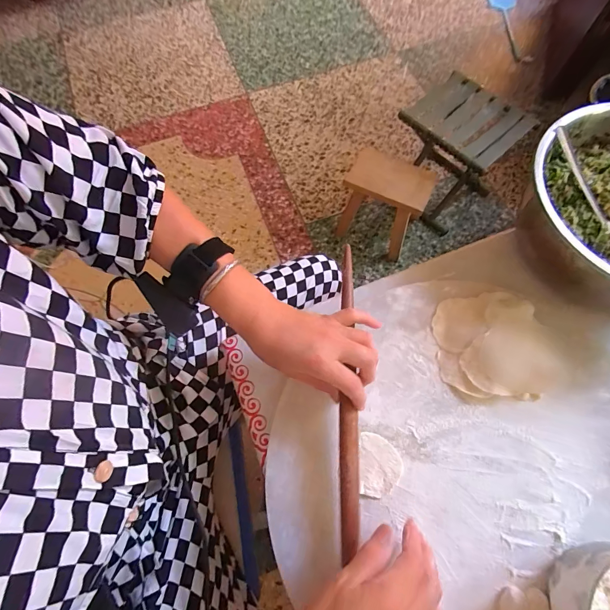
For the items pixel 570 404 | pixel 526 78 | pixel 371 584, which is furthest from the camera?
pixel 526 78

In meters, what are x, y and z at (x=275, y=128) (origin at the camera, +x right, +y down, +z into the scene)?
(-0.118, -0.703, 1.357)

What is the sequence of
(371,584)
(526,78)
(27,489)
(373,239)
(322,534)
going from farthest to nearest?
(526,78), (373,239), (322,534), (371,584), (27,489)

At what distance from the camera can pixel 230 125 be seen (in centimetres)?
137.0

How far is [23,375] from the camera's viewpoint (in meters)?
0.210

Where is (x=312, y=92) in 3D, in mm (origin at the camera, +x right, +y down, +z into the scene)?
(33, -888, 1426)

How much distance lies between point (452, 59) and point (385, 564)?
6.034 feet

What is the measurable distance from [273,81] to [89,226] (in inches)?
57.88

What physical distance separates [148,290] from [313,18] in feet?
5.907

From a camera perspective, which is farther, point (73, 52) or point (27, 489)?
point (73, 52)

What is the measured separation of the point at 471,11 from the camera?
5.170 ft

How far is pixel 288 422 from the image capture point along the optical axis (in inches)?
15.20

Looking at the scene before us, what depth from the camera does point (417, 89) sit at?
1411 millimetres

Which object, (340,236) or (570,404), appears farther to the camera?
(340,236)

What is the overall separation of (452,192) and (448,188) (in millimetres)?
59

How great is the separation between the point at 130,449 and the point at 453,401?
0.333m

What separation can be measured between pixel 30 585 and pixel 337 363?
256 millimetres

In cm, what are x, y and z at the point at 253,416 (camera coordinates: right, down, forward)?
(-6.1, 13.1, 40.1)

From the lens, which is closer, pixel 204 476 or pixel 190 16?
pixel 204 476

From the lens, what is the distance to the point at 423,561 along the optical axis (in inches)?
11.21

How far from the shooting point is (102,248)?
0.304 meters

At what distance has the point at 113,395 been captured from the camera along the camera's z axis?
0.924 ft

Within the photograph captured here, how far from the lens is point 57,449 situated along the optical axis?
8.68 inches
